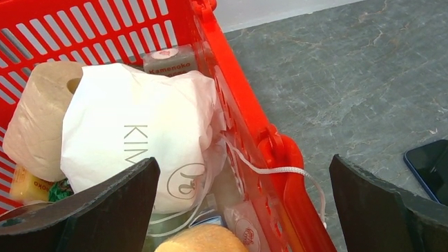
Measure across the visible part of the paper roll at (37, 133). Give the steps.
Physical span ≈ 12.9 cm
Edges: (31, 173), (50, 62)
Span in the image = √((50 − 31)² + (173 − 62)²) = 113 px
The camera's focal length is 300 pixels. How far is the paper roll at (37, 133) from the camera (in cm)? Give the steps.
Distance = focal length × physical span ÷ span in the image = 300 × 12.9 ÷ 113 = 34.2 cm
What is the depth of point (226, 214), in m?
0.270
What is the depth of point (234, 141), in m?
0.245
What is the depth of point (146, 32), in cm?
39.9
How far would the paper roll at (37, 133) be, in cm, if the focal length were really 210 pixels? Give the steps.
Distance = focal length × physical span ÷ span in the image = 210 × 12.9 ÷ 113 = 24.0 cm
